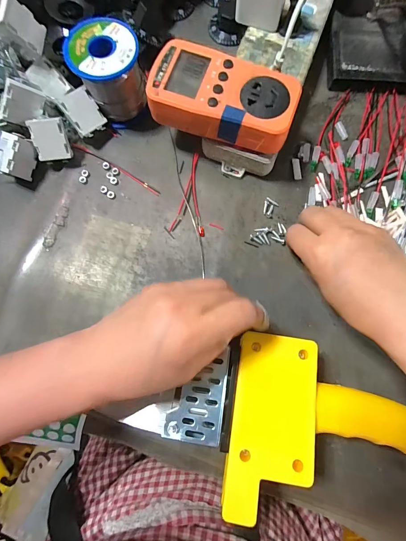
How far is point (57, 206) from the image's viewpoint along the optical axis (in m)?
0.29

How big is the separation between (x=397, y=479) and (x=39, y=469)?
0.50 meters

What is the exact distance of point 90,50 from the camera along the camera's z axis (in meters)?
0.26

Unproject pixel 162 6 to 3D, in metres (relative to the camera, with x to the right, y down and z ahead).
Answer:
(-0.044, -0.293, 0.329)

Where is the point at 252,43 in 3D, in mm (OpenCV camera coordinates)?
(51, -234, 302)

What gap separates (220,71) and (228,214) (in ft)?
0.40

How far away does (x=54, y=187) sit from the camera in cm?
30.2

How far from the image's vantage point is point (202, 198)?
298 millimetres

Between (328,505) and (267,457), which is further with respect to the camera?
(328,505)

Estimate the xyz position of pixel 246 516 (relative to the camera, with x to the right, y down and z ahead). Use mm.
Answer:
(29, 162, 185)

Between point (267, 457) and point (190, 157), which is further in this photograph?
point (190, 157)

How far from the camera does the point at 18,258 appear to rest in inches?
10.99

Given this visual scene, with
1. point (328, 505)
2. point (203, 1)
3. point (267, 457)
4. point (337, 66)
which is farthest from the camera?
point (203, 1)

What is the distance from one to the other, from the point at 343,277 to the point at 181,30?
13.59 inches

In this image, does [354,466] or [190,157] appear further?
[190,157]

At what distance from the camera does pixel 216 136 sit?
0.876 ft

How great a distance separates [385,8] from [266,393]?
0.43 m

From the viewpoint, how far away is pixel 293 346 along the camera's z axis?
0.22 m

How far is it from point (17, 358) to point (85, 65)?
0.25 m

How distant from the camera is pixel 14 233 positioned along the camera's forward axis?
28.7 cm

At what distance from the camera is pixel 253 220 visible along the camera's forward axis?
0.29m

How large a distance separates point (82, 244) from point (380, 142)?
1.082ft

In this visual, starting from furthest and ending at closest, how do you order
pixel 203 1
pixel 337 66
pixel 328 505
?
1. pixel 203 1
2. pixel 337 66
3. pixel 328 505
